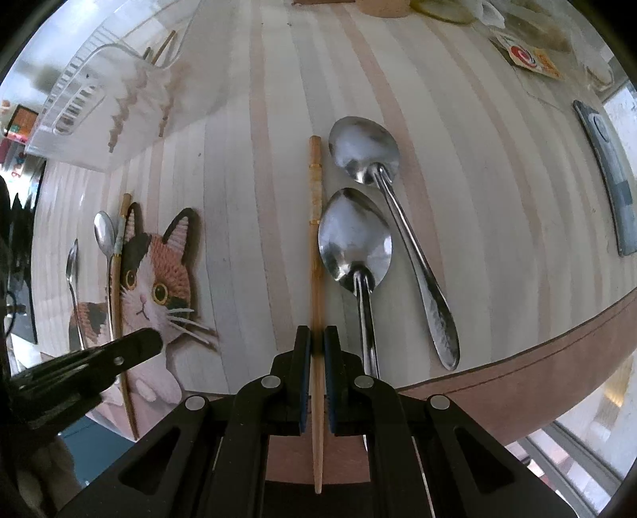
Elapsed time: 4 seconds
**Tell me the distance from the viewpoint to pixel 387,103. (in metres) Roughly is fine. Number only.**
0.12

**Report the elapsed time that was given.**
The elapsed time is 4 seconds.

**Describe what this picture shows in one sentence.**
A black gripper is positioned around a thin wooden stick on a striped surface, with metal spoons and a printed cat nearby.

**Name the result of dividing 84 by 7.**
It is twelve.

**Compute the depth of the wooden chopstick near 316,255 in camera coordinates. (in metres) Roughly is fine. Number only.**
0.13

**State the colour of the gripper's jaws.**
The gripper's jaws are black.

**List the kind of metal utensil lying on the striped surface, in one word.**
Spoons

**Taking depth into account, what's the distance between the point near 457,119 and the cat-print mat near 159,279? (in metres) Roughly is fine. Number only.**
0.23

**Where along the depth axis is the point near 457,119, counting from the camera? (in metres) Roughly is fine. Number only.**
0.12

